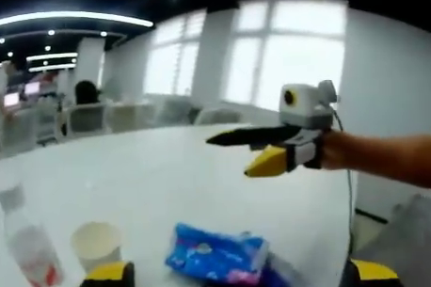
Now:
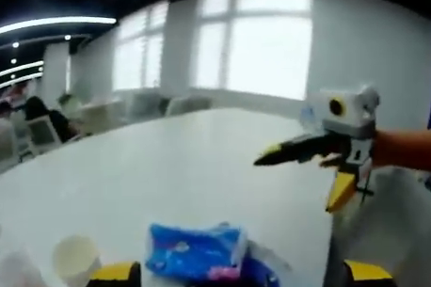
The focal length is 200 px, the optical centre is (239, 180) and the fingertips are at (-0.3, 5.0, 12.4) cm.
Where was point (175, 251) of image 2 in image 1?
[196, 252]
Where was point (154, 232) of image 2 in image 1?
[179, 231]
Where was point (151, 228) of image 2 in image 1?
[177, 227]
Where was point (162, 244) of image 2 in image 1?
[184, 244]
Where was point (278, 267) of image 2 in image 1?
[294, 280]
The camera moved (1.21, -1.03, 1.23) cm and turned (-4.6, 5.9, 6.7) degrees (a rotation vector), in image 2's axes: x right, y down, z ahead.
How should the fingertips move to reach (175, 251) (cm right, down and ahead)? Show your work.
Match in image 1: (196, 252)
Lens distortion: too large to triangulate
Depth by eye ≈ 25.5 cm
Right of the camera ≈ -8.9 cm
Down from the camera ≈ 9.8 cm
From the fingertips = (right, down, depth) − fingertips = (-8.9, 9.8, 25.5) − (-0.3, 5.0, 12.4) = (-8.6, 4.8, 13.1) cm
Is that point where the fingertips would close? no
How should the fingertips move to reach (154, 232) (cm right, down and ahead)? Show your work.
Match in image 1: (179, 231)
Lens distortion: too large to triangulate
Depth by eye ≈ 25.8 cm
Right of the camera ≈ -12.0 cm
Down from the camera ≈ 7.4 cm
From the fingertips = (right, down, depth) − fingertips = (-12.0, 7.4, 25.8) − (-0.3, 5.0, 12.4) = (-11.7, 2.4, 13.4) cm
Is that point where the fingertips would close? no
